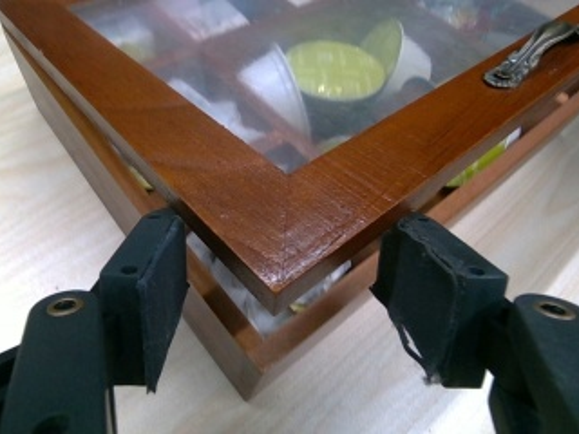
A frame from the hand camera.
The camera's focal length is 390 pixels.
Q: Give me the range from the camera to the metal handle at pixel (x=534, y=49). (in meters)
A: That's 0.135 m.
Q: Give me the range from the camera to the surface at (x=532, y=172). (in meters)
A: That's 0.240 m.
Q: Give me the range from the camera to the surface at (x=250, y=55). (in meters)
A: That's 0.182 m.
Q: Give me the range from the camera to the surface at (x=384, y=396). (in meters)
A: That's 0.155 m.
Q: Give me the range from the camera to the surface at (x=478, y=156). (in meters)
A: That's 0.111 m.
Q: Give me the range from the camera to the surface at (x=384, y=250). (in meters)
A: That's 0.094 m.
